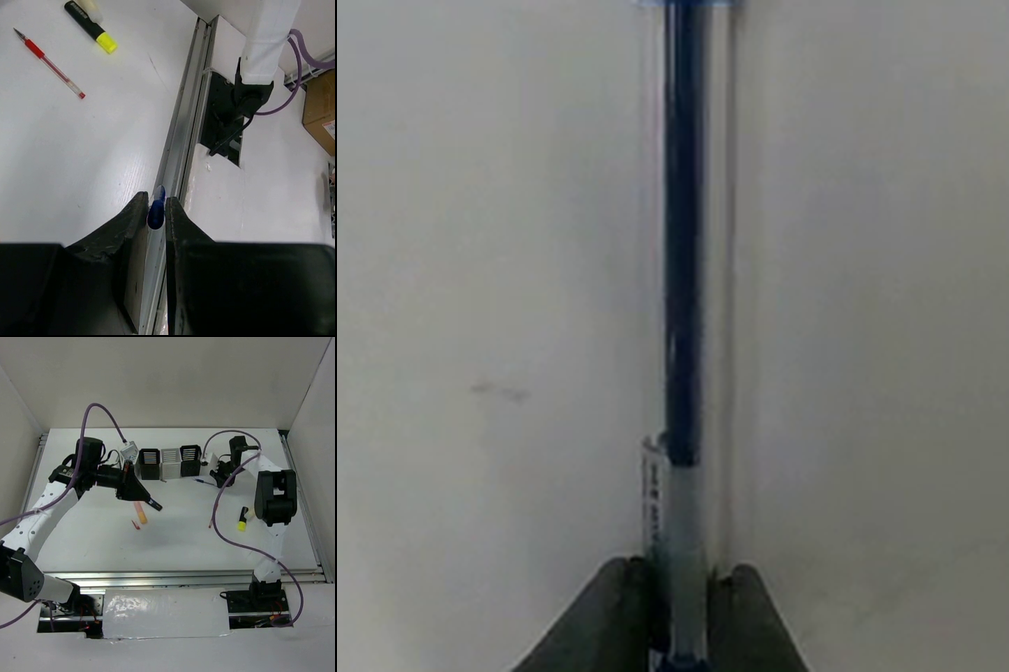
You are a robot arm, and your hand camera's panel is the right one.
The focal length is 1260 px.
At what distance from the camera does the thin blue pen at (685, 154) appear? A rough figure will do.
Maybe 5 in.
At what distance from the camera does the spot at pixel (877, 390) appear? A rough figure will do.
Maybe 6 in.
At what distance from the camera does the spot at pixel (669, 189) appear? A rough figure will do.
Maybe 5 in.
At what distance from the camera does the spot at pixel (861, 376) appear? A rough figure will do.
Maybe 6 in.
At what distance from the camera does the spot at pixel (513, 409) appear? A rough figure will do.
Maybe 6 in.
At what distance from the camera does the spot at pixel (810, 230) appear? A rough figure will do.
Maybe 5 in.
